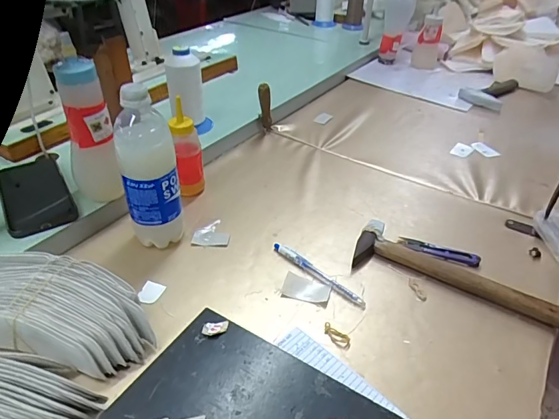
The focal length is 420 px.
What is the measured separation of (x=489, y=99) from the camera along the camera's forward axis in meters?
0.920

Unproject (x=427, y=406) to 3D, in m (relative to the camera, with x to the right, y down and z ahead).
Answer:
(0.137, 0.182, 0.387)

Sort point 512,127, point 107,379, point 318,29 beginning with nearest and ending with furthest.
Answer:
1. point 107,379
2. point 512,127
3. point 318,29

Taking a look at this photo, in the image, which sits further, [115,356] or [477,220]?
[477,220]

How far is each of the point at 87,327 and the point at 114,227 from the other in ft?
0.636

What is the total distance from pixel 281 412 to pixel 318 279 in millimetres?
179

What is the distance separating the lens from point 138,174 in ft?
1.535

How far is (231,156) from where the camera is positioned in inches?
28.03

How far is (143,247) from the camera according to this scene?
0.528 m

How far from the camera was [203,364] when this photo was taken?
38.4 cm

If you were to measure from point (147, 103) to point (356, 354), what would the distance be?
0.340m

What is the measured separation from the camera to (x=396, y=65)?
1.118 meters

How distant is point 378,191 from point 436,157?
16.5 cm

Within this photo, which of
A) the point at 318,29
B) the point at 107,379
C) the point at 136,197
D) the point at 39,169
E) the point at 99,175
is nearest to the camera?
the point at 107,379

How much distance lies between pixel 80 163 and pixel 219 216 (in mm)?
195

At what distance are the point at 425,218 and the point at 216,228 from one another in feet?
0.985

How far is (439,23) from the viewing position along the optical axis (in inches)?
40.01

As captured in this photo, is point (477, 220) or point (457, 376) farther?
point (477, 220)

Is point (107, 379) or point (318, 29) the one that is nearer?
point (107, 379)

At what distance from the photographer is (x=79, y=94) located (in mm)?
478

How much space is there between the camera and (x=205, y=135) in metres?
0.761

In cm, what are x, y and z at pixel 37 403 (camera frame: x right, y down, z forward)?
(-19.5, 15.6, 33.9)

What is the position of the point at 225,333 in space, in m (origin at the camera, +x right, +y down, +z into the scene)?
(-0.052, 0.121, 0.411)
